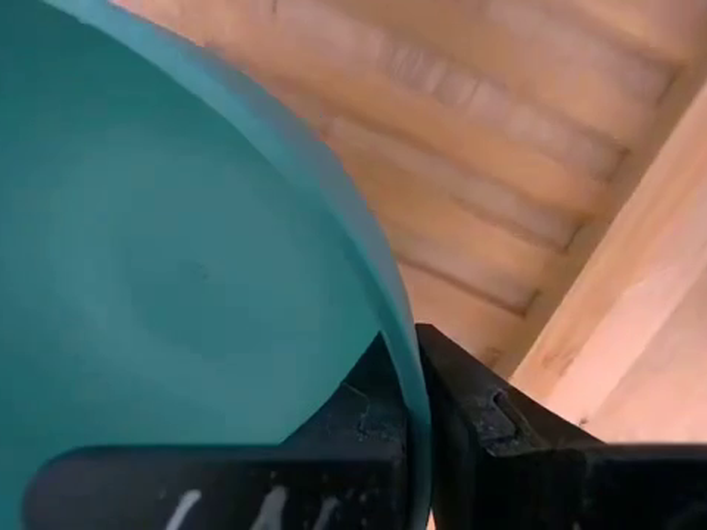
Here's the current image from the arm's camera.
| Euclidean the surface at x=118, y=256–the teal bowl located at x=118, y=280 | 8 millimeters. |
| depth at the teal bowl located at x=118, y=280 | 143 millimeters. |
| farther from camera (the surface at x=22, y=27 vs the surface at x=176, y=199) | The surface at x=176, y=199. |
| the surface at x=152, y=190 camera depth | 127 millimeters. |
| measured distance the surface at x=606, y=75 to the surface at x=22, y=27 | 148 millimeters. |
| depth reading for the surface at x=118, y=256 | 139 millimeters. |
| the surface at x=606, y=75 depth value | 140 millimeters. |
